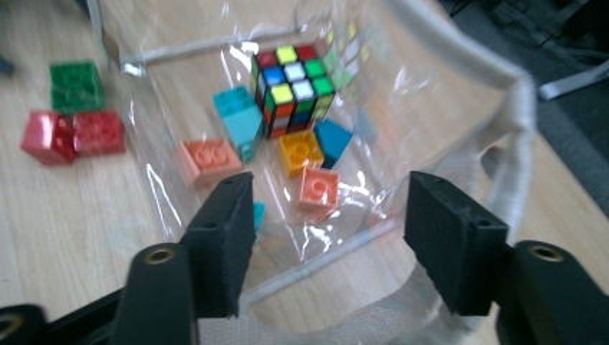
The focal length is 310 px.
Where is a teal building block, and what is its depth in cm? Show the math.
Position in the image: (332, 135)
Edge pixels: (316, 136), (341, 153)
Size in pixels = sqrt((341 - 316)**2 + (153 - 136)**2) = 30 px
Actual size ~ 2.6 cm
Distance from the camera = focal length * actual size / size in pixels = 310 * 2.6 / 30 = 26.9 cm
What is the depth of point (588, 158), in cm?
135.3
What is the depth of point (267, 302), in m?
0.242
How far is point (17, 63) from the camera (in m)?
0.271
